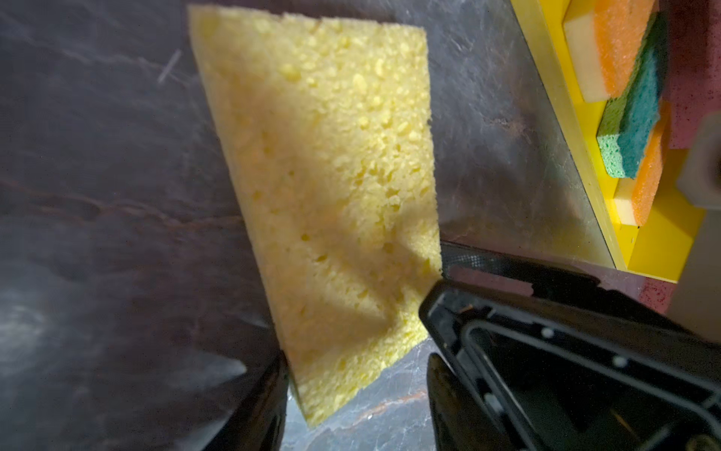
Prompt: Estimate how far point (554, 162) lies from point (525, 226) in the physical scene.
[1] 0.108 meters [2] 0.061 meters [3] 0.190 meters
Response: 2

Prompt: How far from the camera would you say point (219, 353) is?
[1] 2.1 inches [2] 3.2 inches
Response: 2

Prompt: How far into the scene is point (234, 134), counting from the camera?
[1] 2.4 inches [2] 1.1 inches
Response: 1

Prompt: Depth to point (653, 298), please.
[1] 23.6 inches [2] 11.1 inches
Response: 1

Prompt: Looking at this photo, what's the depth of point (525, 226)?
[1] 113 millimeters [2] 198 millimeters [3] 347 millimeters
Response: 2

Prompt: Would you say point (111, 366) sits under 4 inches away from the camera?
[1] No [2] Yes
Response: 2

